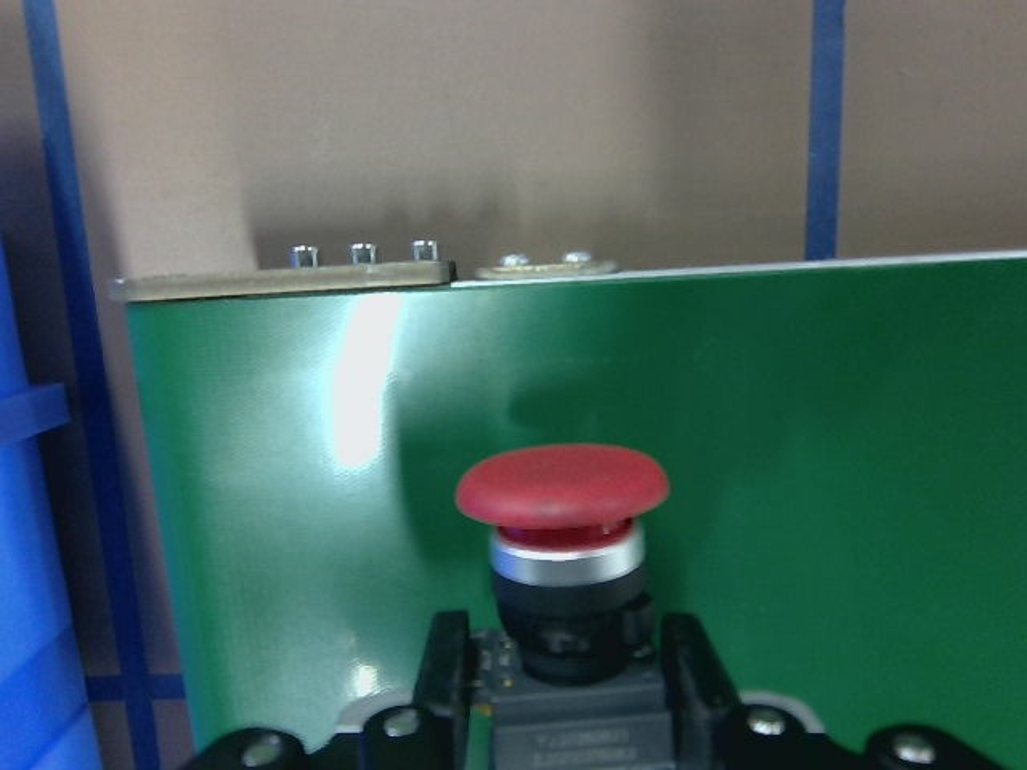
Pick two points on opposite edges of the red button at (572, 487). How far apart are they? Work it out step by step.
Actual size ≈ 4.0 cm
Edge pixels: (458, 485), (668, 490)
Size in pixels = √((668 - 458)² + (490 - 485)²) = 210 px
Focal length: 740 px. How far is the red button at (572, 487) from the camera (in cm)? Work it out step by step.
Distance from the camera = focal length · actual size / size in pixels = 740 · 4.0 / 210 = 14.1 cm
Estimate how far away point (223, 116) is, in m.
0.23
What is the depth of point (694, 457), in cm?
17.9
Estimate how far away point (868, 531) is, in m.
0.18
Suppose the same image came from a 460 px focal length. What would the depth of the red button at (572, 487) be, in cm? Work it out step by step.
Distance from the camera = focal length · actual size / size in pixels = 460 · 4.0 / 210 = 8.8 cm
